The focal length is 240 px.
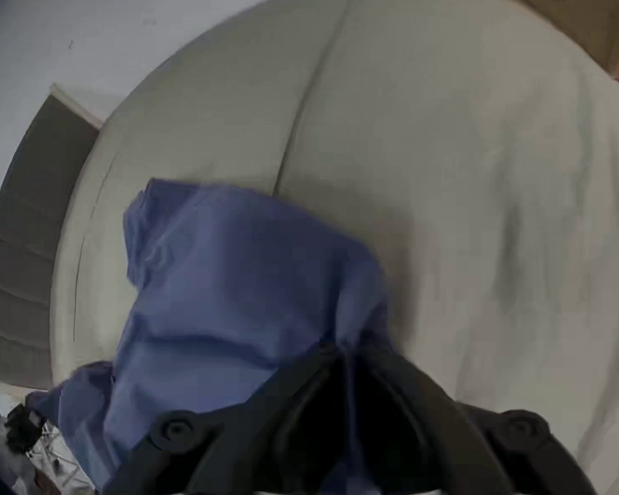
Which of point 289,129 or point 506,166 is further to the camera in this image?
point 289,129

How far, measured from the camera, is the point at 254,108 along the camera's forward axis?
0.657ft

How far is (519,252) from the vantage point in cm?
9.3

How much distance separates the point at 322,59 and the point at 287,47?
0.073 m

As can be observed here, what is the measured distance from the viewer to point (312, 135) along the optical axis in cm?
16.2

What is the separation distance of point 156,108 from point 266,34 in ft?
0.764

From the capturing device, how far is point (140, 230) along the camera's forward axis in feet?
0.656

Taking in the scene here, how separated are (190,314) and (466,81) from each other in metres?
0.273

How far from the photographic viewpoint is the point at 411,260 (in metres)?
0.117

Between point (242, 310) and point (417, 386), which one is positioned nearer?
point (417, 386)

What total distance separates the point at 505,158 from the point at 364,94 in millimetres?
112

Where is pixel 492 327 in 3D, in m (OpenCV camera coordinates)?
(0.089, 0.042, 0.092)

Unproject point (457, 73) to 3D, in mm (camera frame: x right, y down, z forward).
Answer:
(110, -136, 127)

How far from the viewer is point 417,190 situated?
0.123m

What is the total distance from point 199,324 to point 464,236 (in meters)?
0.183

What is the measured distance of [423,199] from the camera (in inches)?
4.75

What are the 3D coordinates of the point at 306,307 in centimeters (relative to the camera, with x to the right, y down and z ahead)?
(-0.2, 3.4, 13.4)

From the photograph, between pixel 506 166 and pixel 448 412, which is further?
pixel 506 166

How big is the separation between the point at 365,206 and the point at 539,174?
0.112 m

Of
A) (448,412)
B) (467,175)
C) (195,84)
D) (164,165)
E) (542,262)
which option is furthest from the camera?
(195,84)

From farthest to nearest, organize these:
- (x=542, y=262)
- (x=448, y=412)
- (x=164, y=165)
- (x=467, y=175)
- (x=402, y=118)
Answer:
(x=164, y=165)
(x=402, y=118)
(x=467, y=175)
(x=542, y=262)
(x=448, y=412)

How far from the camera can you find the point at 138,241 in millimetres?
199

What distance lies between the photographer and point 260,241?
0.148m
